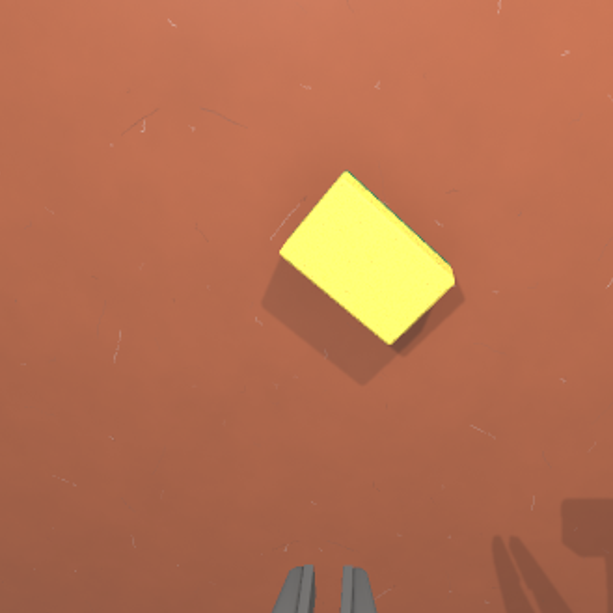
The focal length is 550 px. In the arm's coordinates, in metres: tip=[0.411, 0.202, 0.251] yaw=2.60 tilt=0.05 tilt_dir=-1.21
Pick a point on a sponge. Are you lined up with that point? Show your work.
Sponge: at (367, 259)
Spot straight below the gripper: (373, 253)
Offset right in the image ≈ -0.004 m
Offset up in the image ≈ -0.003 m
Image right, in the arm's axes = (cos(yaw), sin(yaw)) = (cos(2.60), sin(2.60)) = (-0.857, 0.516)
Image up, in the arm's axes = (-sin(yaw), cos(yaw)) = (-0.516, -0.857)
Move = offset right · image right + offset up · image up = -0.004 · (-0.857, 0.516) + (-0.003) · (-0.516, -0.857) = (0.005, 0.001) m
Target = tip + move = (0.411, 0.202) + (0.005, 0.001) = (0.416, 0.203) m
Length of the move = √(0.005² + 0.001²) = 0.005 m
Lined up (within 0.02 m)? 0.005 < 0.02, so yes
